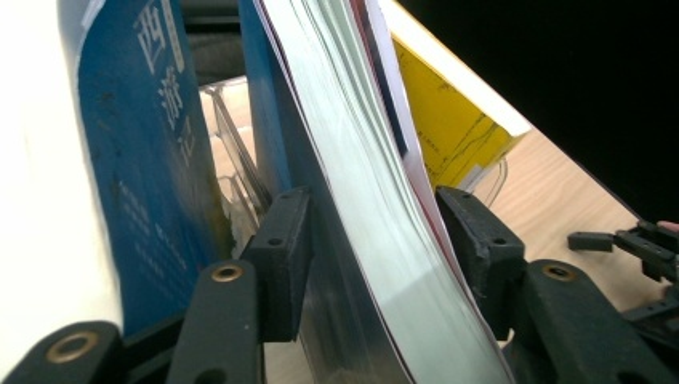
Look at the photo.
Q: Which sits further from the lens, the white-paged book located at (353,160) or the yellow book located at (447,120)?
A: The more distant is the yellow book.
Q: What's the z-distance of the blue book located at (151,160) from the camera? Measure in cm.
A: Looks like 13.4 centimetres.
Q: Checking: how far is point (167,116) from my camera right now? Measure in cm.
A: That's 16.4 centimetres.
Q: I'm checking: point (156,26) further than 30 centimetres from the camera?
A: no
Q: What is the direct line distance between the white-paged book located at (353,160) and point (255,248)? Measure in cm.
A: Roughly 3.6 centimetres in a straight line.
